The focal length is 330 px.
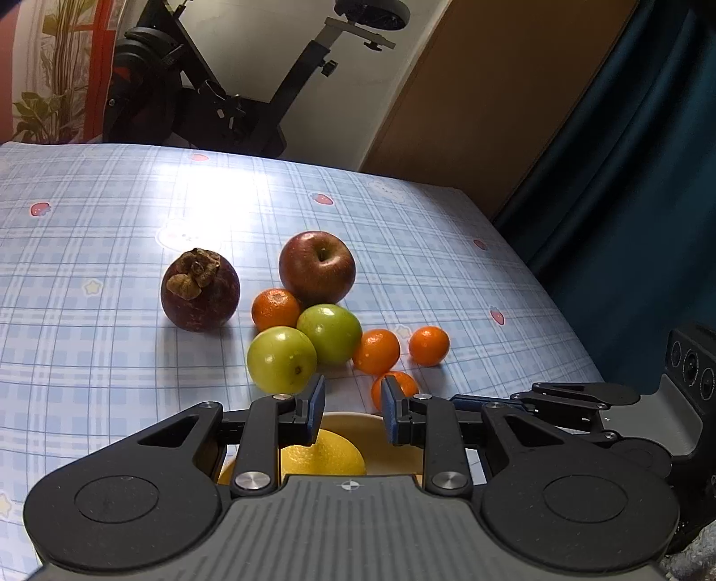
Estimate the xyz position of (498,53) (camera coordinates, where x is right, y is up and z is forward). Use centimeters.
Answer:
(26.0, 45.1, 43.8)

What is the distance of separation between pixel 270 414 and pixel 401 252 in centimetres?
33.5

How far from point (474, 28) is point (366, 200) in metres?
0.392

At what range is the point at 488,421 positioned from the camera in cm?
8.4

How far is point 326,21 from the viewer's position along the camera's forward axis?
64.7cm

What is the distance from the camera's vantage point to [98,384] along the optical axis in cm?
16.9

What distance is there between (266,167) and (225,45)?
0.977 m

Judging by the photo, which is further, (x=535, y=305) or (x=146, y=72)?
(x=146, y=72)

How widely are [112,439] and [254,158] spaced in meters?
0.400

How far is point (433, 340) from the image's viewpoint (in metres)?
0.281

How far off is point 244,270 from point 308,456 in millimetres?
187

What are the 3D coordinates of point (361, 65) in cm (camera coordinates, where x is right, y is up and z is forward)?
(2.3, 83.9, 96.7)

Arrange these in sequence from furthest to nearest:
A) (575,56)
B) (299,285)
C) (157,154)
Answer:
(575,56) → (157,154) → (299,285)

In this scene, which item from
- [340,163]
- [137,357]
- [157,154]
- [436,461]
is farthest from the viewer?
[340,163]

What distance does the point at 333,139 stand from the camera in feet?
3.933

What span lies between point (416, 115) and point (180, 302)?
1.827ft

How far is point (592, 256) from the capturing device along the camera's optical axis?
49.0 centimetres

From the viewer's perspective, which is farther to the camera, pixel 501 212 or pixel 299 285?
pixel 501 212

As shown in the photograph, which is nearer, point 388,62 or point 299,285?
point 299,285

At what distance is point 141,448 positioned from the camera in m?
0.061

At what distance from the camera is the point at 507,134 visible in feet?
1.813

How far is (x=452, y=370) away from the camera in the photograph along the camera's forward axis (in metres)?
0.306

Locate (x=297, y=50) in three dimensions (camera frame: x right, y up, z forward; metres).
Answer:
(-0.204, 0.906, 0.937)
